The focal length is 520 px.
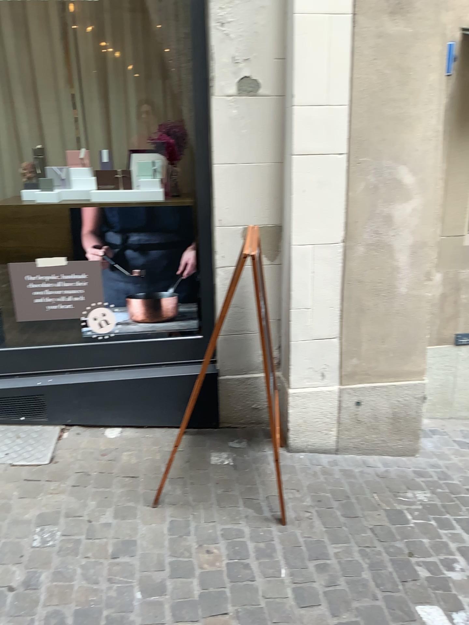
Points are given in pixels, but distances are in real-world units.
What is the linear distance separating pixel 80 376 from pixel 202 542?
110 cm

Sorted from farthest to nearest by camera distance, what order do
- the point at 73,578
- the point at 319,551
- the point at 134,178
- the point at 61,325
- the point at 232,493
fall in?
the point at 134,178 → the point at 61,325 → the point at 232,493 → the point at 319,551 → the point at 73,578

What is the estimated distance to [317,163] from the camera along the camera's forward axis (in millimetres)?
2363

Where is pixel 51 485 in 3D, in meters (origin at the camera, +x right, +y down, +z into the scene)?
(-0.79, 0.78, 2.25)

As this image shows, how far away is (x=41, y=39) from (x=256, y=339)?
1981 millimetres

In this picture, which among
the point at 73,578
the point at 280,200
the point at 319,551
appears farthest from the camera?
the point at 280,200

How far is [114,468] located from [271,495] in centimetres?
73

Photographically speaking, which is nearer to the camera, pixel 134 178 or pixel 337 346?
pixel 337 346

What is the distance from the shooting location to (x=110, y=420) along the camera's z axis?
272 centimetres

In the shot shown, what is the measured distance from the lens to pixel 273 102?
2402mm

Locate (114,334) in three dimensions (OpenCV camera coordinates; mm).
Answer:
(-619, 151, 2711)

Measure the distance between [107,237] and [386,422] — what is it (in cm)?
172

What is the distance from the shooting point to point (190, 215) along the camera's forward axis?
8.48 feet

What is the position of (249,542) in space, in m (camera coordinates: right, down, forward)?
(0.06, 0.94, 2.06)

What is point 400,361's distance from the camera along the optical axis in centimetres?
266

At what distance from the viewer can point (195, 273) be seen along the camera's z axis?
8.71ft

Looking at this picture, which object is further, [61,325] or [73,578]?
[61,325]

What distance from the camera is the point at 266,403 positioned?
237 centimetres

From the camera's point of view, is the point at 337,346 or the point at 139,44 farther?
the point at 139,44

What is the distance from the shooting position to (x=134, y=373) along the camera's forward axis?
9.01 feet

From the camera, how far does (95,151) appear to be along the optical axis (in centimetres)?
299

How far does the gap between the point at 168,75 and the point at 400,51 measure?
51.7 inches

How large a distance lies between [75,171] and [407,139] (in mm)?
1728
